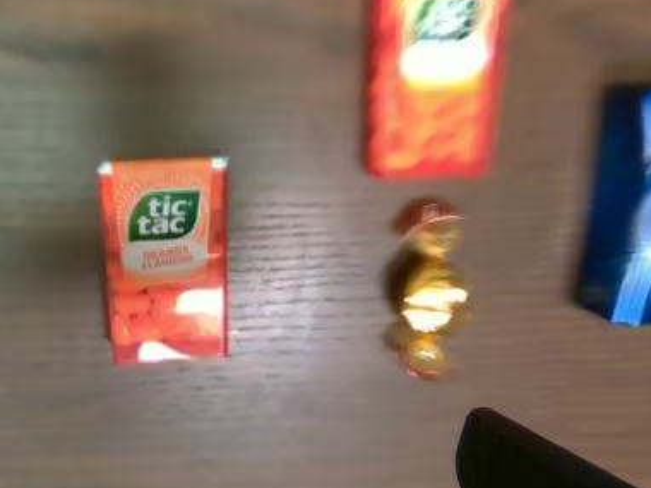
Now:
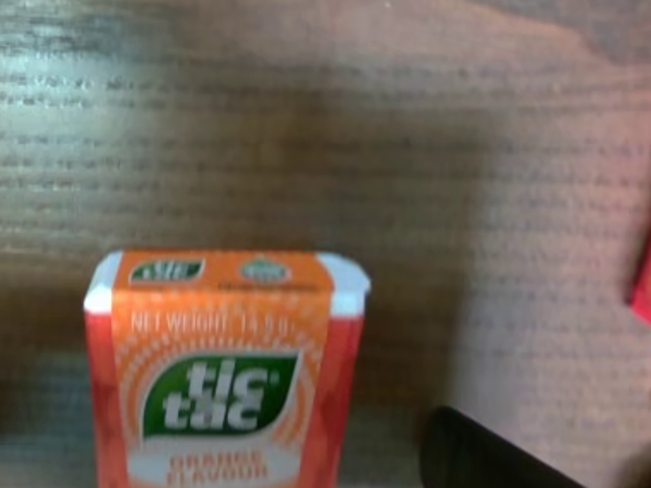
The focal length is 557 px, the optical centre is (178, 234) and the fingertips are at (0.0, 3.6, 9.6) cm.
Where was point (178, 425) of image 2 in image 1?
[146, 233]
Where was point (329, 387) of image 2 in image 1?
[216, 207]
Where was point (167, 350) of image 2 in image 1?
[138, 191]
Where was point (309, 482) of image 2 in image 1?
[213, 261]
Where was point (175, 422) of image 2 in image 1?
[144, 231]
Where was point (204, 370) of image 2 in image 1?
[156, 201]
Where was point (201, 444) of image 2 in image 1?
[157, 243]
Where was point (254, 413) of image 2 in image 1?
[182, 223]
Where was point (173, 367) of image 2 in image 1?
[141, 200]
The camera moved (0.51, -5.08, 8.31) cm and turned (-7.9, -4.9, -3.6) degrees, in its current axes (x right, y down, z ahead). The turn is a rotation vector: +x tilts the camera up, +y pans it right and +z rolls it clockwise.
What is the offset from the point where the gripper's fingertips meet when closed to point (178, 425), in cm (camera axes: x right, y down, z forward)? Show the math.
Same point in image 1: (146, 233)
Lens distortion: small
Corrected for the turn = (146, 233) rotated by (7.9, 4.9, 3.6) degrees = (196, 155)
Disparity in y = 155 - 425 = -270 px
Pixels from centre = 155 - 234 = -79 px
Depth = (focal length * move down - pixels from centre * move ahead) / disparity = (557 * (-5.08) - (-79) * 8.31) / (-270) = (-2829.56 - (-656.49)) / (-270) = -2173.07 / (-270) = 8.0 cm
Right of the camera = (x - centre x) * depth / focal length = (178 - 178) * 8.0 / 557 = 0.0 cm
Down from the camera = (y - centre y) * depth / focal length = (425 - 234) * 8.0 / 557 = 2.7 cm
From the fingertips = (right, down, depth) - fingertips = (0.0, 2.7, 8.0) - (0.0, 3.6, 9.6) = (0.0, -0.9, -1.6) cm
Is that point where the fingertips would close? maybe
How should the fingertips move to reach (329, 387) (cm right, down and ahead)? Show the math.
Same point in image 1: (216, 207)
Lens distortion: small
Corrected for the turn = (216, 207) rotated by (7.9, 4.9, 3.6) degrees = (269, 132)
Disparity in y = 132 - 387 = -255 px
Pixels from centre = 132 - 234 = -102 px
Depth = (focal length * move down - pixels from centre * move ahead) / disparity = (557 * (-5.08) - (-102) * 8.31) / (-255) = (-2829.56 - (-847.62)) / (-255) = -1981.94 / (-255) = 7.8 cm
Right of the camera = (x - centre x) * depth / focal length = (329 - 178) * 7.8 / 557 = 2.1 cm
Down from the camera = (y - centre y) * depth / focal length = (387 - 234) * 7.8 / 557 = 2.1 cm
From the fingertips = (right, down, depth) - fingertips = (2.1, 2.1, 7.8) - (0.0, 3.6, 9.6) = (2.1, -1.5, -1.8) cm
Is that point where the fingertips would close? no
